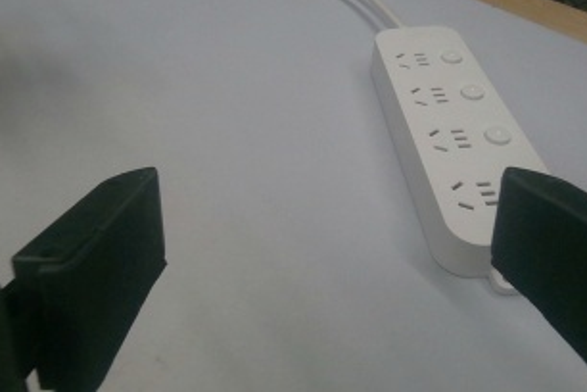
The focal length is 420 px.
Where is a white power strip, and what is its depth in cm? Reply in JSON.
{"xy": [457, 135], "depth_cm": 24.8}
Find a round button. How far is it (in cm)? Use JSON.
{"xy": [497, 135], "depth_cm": 24.4}
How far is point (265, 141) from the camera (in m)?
0.297
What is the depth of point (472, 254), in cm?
20.2
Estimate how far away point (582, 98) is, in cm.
31.2
